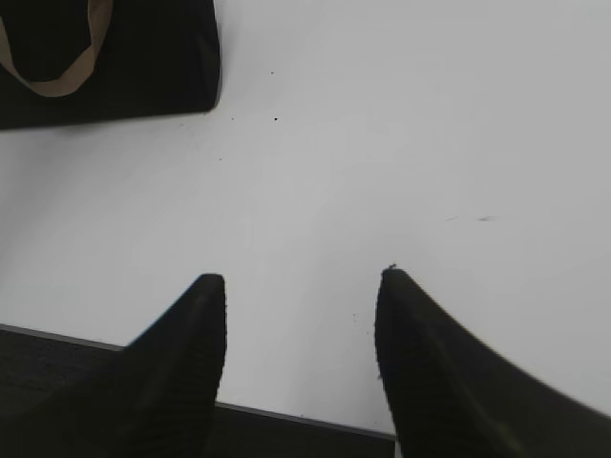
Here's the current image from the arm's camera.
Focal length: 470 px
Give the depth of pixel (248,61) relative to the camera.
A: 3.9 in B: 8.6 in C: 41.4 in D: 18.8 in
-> D
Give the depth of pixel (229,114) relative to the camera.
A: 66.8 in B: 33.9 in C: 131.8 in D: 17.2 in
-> D
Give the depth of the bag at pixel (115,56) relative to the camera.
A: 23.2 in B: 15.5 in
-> B
